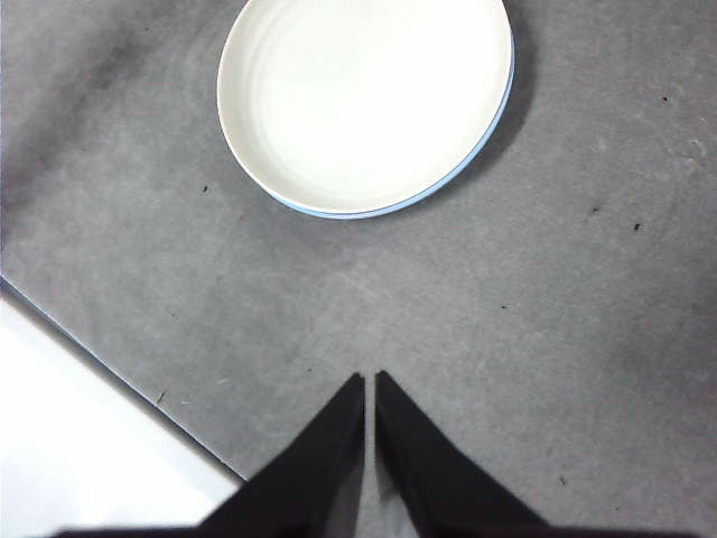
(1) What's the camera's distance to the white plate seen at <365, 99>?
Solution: 0.361 m.
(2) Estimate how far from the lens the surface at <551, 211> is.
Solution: 0.307 m.
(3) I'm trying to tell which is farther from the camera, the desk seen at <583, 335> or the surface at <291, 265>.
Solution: The surface at <291, 265>.
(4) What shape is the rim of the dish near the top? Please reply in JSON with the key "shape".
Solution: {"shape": "round"}
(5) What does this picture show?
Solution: The picture shows a black gripper over a grey surface with an empty white and light blue dish on it.
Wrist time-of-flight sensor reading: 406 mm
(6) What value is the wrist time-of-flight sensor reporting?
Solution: The wrist time-of-flight sensor reports 406 mm.
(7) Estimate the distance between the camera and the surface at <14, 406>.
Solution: 0.396 m.
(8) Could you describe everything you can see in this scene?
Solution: A white dish with a light blue outer side sits on a grey, slightly speckled surface, with its top edge cut off by the frame. Black gripper fingers reach in from the bottom, and a bright white area fills the lower left corner. A few small dark specks are scattered over the grey surface.
